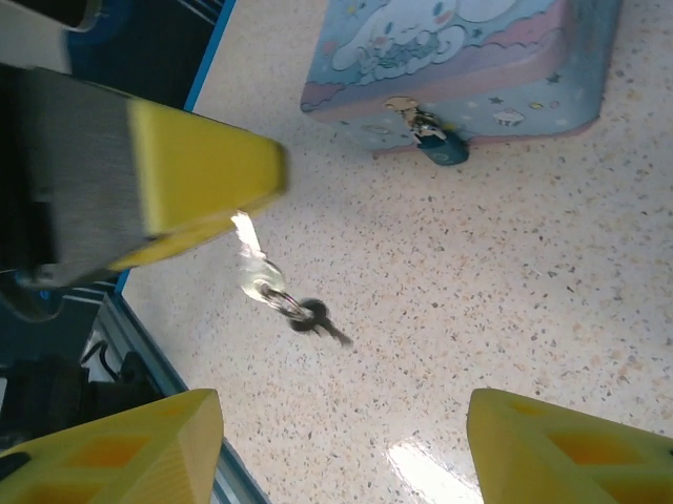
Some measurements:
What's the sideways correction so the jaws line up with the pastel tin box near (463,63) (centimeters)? right: 5.8 cm
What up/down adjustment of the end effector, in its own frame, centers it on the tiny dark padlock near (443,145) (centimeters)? up: 2.1 cm
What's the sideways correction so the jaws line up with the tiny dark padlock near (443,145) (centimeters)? right: 6.3 cm
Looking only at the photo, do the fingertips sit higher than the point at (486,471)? yes
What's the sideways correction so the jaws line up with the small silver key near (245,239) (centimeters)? left: 3.0 cm
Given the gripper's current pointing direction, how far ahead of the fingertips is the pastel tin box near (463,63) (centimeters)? around 15.1 cm
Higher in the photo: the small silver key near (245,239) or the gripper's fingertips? the small silver key near (245,239)
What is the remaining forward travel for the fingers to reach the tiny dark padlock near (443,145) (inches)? around 7.6 in
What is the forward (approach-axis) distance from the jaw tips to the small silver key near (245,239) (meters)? around 0.048 m
